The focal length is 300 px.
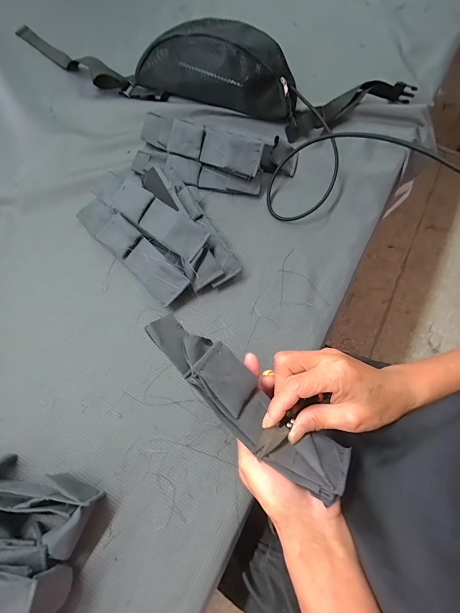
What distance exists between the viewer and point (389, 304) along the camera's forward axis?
1.336 metres

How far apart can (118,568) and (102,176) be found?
1.610 ft

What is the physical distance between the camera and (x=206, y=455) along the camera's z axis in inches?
13.29

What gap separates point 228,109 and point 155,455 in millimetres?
560

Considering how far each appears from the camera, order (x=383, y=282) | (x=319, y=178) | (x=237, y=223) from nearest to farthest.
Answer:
1. (x=237, y=223)
2. (x=319, y=178)
3. (x=383, y=282)

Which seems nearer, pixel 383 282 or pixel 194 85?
pixel 194 85

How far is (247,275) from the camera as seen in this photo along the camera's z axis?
423mm

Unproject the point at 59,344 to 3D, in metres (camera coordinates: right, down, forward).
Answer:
(-0.210, 0.048, 0.376)

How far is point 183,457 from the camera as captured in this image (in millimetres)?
336

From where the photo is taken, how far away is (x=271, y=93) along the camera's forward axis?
523 millimetres

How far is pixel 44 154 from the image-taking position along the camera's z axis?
0.485m

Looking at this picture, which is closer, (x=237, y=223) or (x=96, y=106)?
(x=237, y=223)

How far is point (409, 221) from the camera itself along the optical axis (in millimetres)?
1538

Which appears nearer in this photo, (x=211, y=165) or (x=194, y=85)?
(x=211, y=165)

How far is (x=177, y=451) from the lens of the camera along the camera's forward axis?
1.106 feet

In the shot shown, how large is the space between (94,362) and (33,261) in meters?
0.177

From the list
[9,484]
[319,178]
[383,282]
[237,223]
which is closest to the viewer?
[9,484]

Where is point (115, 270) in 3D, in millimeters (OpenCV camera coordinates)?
(-156, -49, 414)

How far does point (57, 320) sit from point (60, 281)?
55 millimetres

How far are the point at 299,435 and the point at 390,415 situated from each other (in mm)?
74

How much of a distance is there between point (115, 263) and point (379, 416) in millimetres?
358

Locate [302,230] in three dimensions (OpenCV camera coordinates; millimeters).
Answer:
(108, -113, 450)

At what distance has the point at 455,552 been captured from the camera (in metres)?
0.165
